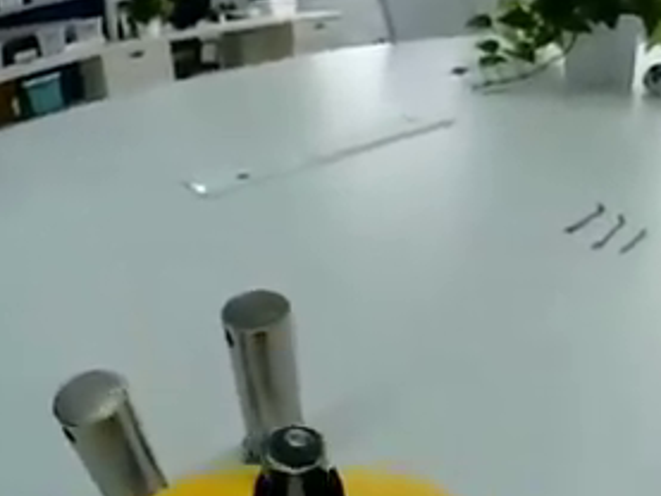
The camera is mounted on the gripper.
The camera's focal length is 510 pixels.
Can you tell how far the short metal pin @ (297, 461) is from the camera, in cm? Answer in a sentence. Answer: The z-distance from the camera to the short metal pin @ (297, 461) is 9.8 cm.
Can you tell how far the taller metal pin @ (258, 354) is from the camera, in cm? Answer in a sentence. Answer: The z-distance from the camera to the taller metal pin @ (258, 354) is 13.7 cm.
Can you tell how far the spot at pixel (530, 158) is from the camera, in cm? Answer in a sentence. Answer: The z-distance from the camera to the spot at pixel (530, 158) is 42.2 cm.
